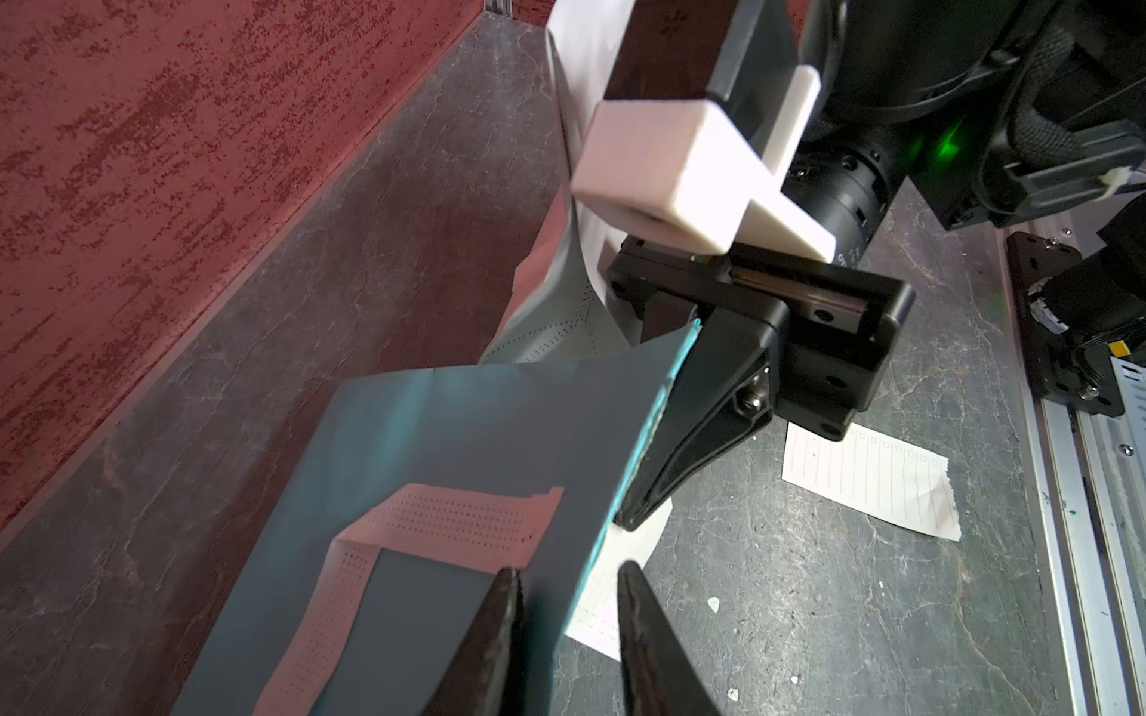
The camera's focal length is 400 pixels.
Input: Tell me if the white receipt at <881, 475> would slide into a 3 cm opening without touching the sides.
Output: no
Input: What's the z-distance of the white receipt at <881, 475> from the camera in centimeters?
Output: 33.4 cm
